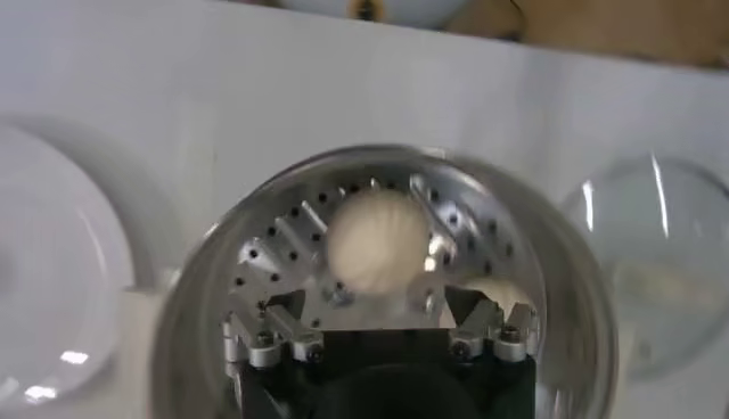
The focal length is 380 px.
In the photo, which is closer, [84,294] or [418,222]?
[418,222]

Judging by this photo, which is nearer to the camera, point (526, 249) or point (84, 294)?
point (526, 249)

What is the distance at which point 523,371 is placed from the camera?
13.9 centimetres

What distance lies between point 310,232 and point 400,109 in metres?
0.205

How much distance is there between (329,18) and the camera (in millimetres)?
397

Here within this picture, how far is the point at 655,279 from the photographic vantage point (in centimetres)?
43.0

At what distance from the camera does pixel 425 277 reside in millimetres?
301

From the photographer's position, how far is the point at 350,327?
0.986 feet

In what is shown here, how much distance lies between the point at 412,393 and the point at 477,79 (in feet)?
1.261

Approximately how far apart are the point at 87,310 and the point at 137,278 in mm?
64

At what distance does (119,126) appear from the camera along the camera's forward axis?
39.7 centimetres

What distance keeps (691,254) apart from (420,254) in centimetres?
45.1

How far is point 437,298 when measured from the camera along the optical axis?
0.304m

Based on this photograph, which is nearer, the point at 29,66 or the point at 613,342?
the point at 613,342

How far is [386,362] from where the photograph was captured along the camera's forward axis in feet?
0.470

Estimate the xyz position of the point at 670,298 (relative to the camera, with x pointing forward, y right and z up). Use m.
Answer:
(0.425, 0.347, -0.095)

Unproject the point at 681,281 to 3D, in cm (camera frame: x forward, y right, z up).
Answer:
(42.4, 35.9, -7.5)

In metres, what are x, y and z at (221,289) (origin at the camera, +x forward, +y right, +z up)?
(0.286, -0.111, -0.056)

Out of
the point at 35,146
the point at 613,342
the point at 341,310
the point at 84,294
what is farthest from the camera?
the point at 84,294

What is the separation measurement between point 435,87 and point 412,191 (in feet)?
0.614

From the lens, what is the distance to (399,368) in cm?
13.2

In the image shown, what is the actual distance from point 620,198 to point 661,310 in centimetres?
16.8

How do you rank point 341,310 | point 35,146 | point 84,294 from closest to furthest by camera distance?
1. point 341,310
2. point 35,146
3. point 84,294
